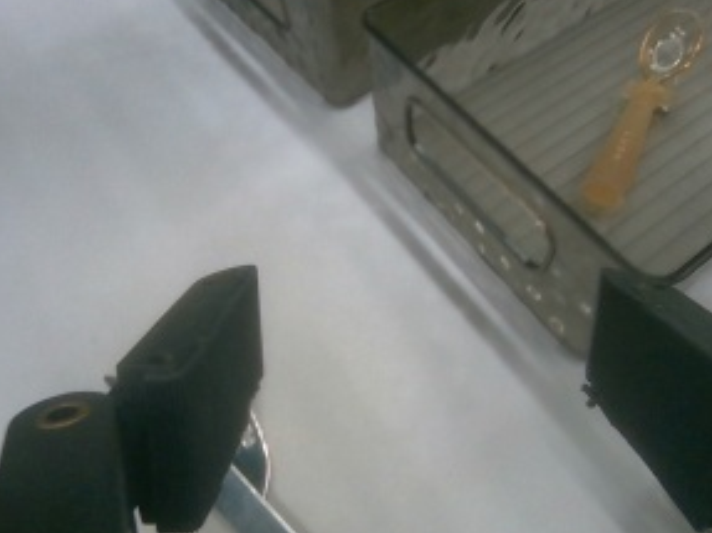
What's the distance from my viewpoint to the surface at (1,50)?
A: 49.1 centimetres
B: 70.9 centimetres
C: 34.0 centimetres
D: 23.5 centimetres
C
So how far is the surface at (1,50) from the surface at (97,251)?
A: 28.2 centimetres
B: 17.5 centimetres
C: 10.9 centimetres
B
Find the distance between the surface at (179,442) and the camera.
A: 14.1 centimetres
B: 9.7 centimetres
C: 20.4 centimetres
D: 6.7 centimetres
D
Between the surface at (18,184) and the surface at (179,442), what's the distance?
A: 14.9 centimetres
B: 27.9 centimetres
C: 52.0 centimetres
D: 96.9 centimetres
B
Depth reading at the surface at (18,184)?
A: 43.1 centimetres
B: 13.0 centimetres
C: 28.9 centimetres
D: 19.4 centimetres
C
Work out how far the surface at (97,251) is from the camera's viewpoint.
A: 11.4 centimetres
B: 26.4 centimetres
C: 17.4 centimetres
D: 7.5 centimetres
B
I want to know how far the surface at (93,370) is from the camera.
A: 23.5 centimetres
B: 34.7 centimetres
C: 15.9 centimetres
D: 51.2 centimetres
A
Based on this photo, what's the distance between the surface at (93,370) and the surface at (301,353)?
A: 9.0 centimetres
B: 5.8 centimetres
A
